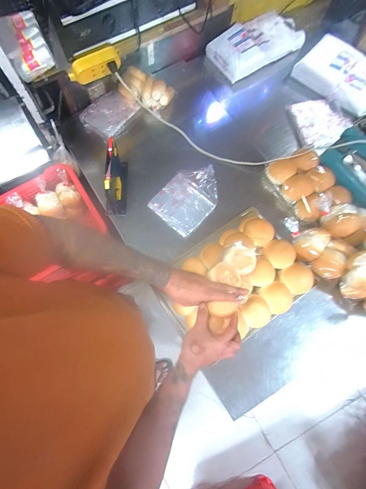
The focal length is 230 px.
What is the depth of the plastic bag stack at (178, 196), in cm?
77.8
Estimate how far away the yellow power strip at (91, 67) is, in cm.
71.6
